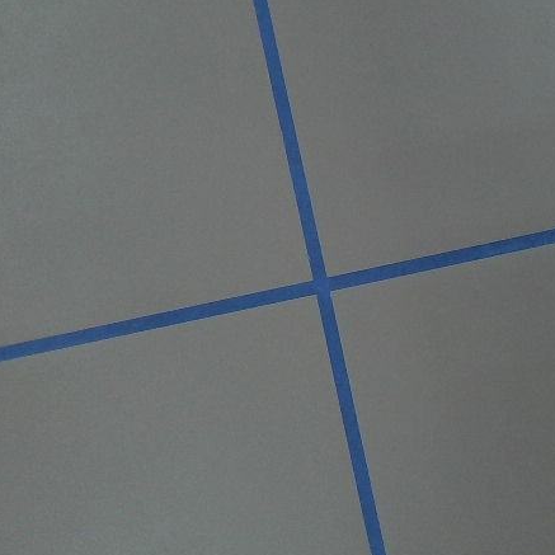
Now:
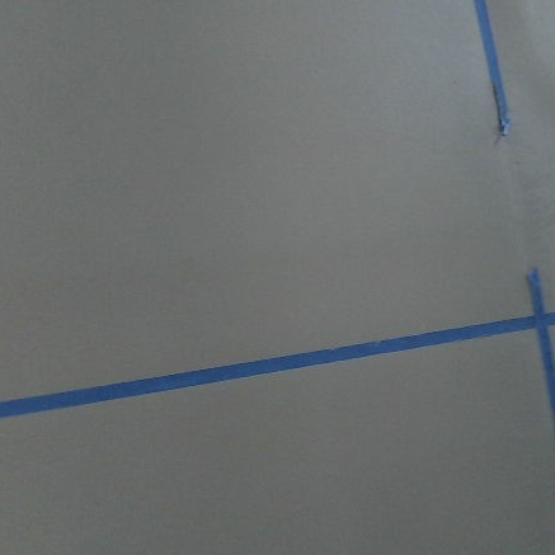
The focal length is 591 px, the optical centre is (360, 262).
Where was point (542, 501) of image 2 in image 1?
out of view
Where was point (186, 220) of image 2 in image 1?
[502, 81]
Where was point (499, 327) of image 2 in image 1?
out of view
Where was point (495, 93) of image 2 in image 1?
out of view
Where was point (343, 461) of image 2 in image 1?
out of view
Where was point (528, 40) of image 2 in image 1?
out of view
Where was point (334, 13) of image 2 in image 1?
out of view
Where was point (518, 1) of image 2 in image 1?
out of view
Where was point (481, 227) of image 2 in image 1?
out of view
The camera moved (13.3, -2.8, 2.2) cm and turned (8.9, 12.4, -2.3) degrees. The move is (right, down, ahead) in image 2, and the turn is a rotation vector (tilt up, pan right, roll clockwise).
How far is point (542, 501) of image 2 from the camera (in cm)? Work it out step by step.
Match in image 1: out of view, so can't triangulate
Estimated depth ≈ 43.9 cm
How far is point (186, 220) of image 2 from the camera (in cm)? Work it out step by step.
Match in image 1: (502, 81)
Lens distortion: small
Corrected for the turn = (502, 81) rotated by (-8.9, -12.4, 2.3) degrees = (374, 184)
Disparity in x = 374 - 186 = 188 px
Pixels from centre = 374 - 360 = 14 px
Depth = (focal length * move right - pixels from centre * move ahead) / disparity = (591 * 13.3 - 14 * 2.2) / 188 = (7860.3 - 30.8) / 188 = 7829.5 / 188 = 41.6 cm
